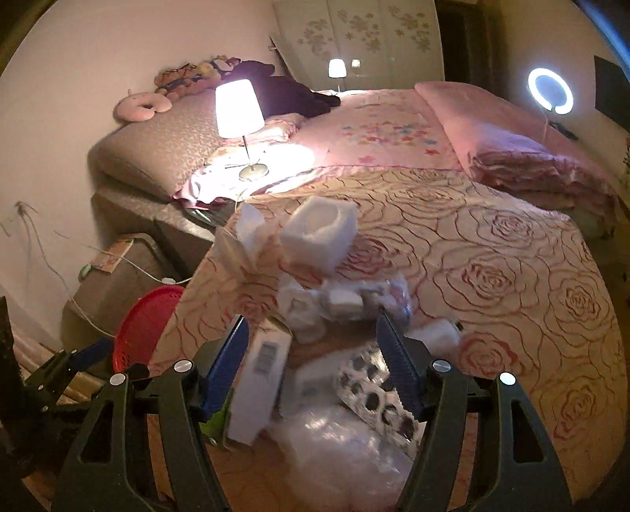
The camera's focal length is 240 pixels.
The range from the camera to the spotted wrapper at (374,394) is 13.1 cm.
The range from the camera to the white box at (260,378) is 16.5 cm.
The range from the camera to the point at (277,335) is 18.8 cm.
